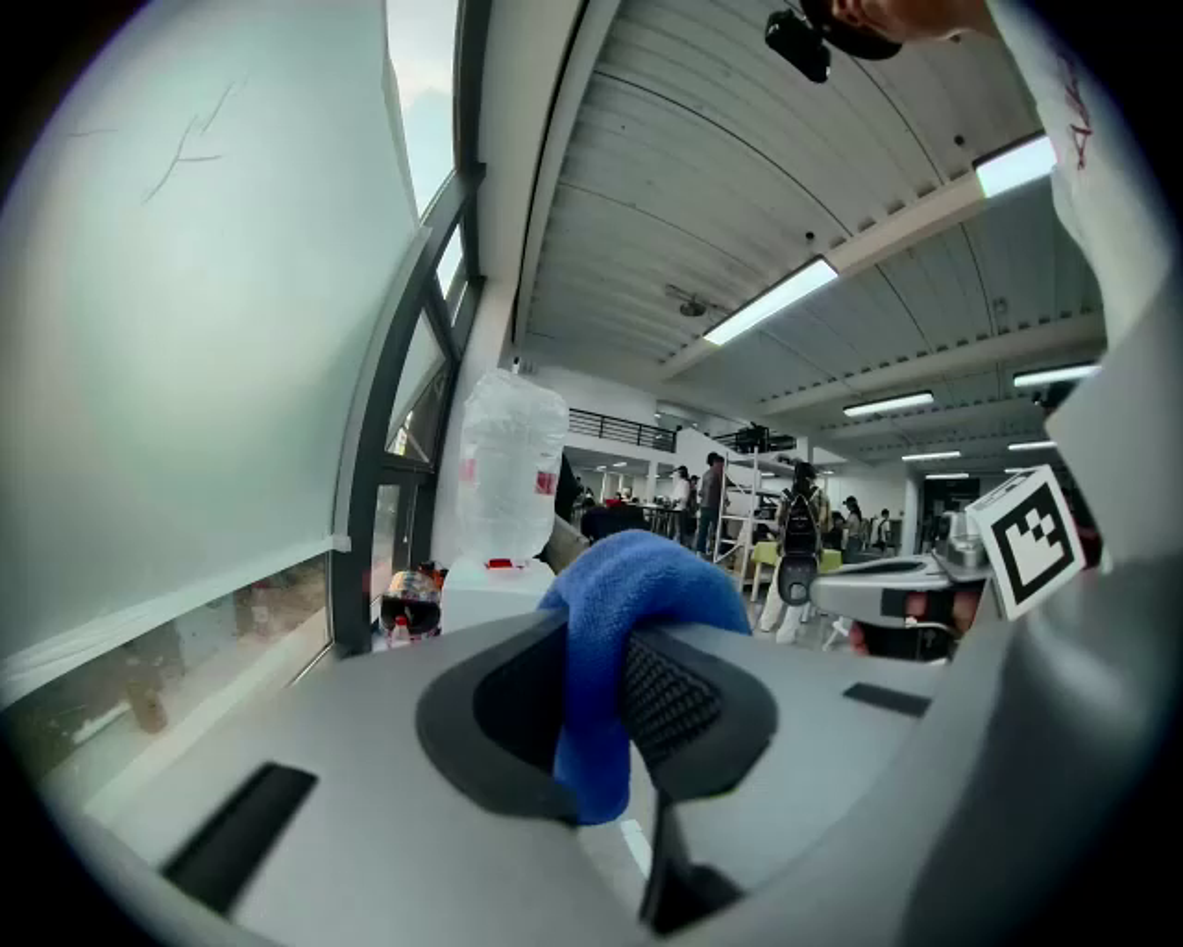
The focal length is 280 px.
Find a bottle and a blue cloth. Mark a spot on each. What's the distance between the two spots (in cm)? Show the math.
Bottle: pixel (514, 422), depth ≈ 59.5 cm
Blue cloth: pixel (634, 578), depth ≈ 9.2 cm
Difference in the image plane ≈ 23.2 cm
Depth difference = 59.5 - 9.2 = 50.3 cm
Total distance = √(difference in the image plane² + depth difference²) = √(23.2² + 50.3²) = 55.4 cm
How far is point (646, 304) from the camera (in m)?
2.360
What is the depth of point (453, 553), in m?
1.678
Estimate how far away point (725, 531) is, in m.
3.933
